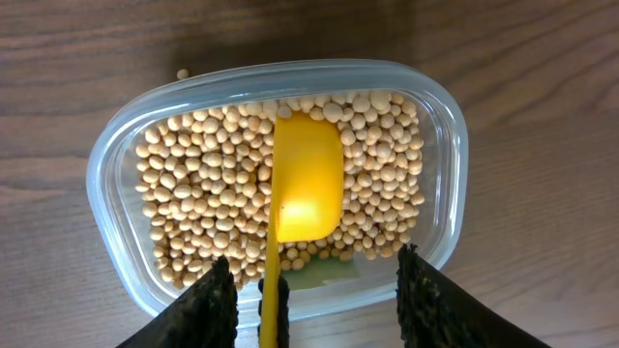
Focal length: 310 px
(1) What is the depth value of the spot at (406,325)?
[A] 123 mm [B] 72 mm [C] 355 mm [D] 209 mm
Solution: B
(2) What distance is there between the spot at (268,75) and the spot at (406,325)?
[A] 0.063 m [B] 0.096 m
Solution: B
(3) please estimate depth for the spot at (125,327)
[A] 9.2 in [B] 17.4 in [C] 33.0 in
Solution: A
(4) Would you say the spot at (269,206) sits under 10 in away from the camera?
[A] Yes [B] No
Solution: A
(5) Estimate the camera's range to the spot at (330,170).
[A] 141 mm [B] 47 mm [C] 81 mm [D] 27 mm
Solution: A
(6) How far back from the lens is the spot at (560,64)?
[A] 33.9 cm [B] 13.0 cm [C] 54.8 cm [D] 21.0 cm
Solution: D
